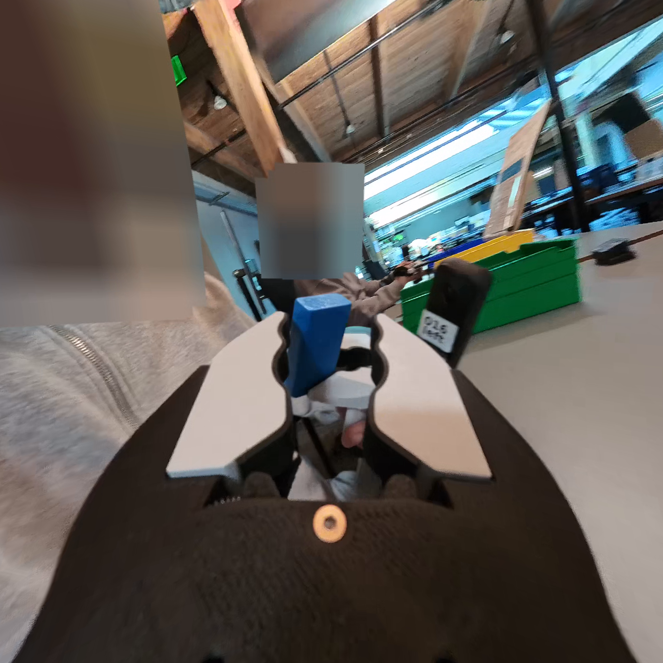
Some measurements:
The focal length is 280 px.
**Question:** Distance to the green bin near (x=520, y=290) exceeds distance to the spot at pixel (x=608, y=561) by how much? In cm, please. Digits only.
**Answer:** 32.2

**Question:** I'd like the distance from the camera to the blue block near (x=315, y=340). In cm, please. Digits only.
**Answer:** 14.8

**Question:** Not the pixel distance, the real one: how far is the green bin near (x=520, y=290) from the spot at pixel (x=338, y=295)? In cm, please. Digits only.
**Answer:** 44.2

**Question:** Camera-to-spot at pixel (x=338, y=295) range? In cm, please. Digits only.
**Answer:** 15.2

